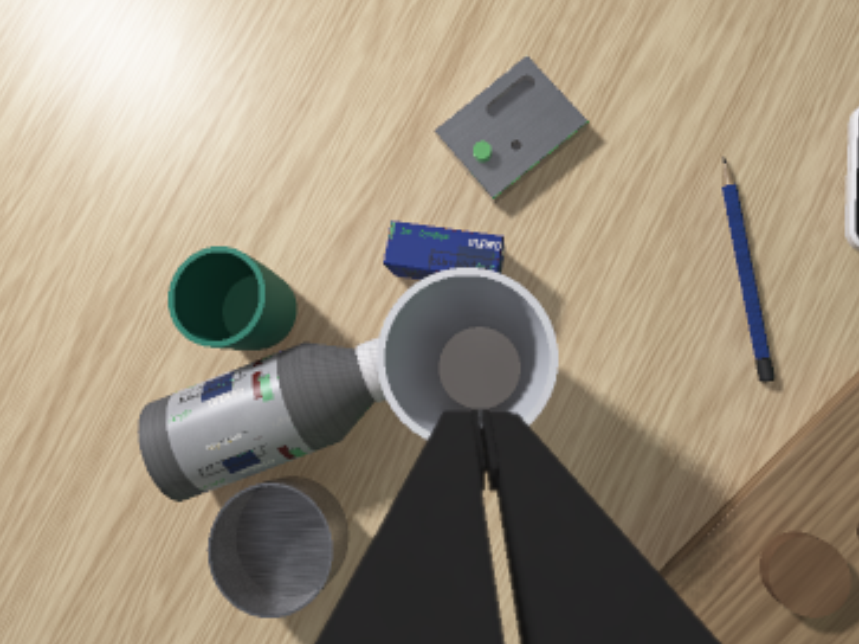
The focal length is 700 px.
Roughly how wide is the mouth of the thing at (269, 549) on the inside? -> Approximately 2.3 inches
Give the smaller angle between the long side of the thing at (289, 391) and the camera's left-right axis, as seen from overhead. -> Approximately 20 deg
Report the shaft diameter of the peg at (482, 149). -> Approximately 0.4 inches
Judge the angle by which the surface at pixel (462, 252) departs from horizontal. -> Approximately 0 deg
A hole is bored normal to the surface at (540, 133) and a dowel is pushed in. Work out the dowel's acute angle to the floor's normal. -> Approximately 0 deg
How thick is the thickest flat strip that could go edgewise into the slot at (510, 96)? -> Approximately 0.4 inches
